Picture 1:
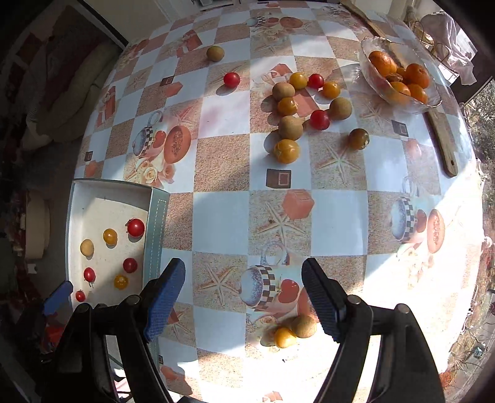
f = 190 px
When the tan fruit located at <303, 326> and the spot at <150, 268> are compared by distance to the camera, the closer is the tan fruit located at <303, 326>.
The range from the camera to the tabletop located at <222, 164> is 8.1 inches.
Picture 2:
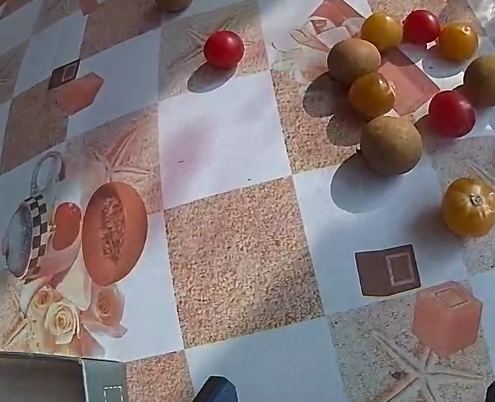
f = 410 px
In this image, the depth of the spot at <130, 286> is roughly 7.4 inches.
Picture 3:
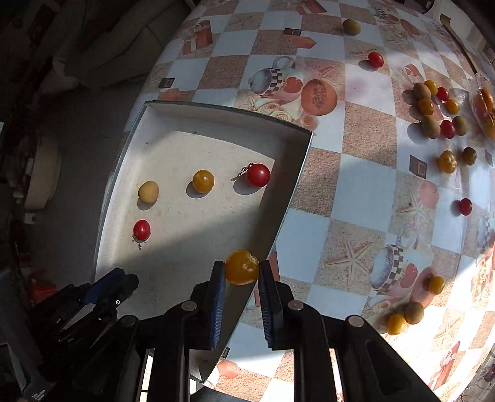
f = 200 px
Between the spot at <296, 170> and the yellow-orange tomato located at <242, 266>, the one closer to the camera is the yellow-orange tomato located at <242, 266>.
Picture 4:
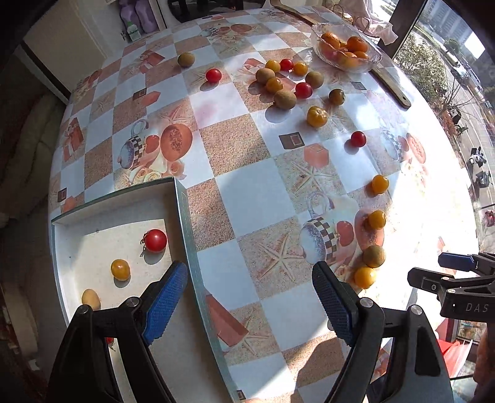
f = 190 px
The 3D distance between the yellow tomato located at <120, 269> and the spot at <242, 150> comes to 7.2 inches.
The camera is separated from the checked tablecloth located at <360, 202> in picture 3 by 6.9 inches.
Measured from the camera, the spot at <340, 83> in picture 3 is 7.5 inches away.
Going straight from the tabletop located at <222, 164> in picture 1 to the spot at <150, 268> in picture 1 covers 5.6 inches.
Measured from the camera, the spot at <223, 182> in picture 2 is 7.7 inches away.
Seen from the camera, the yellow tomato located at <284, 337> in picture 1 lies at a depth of 6.2 inches.
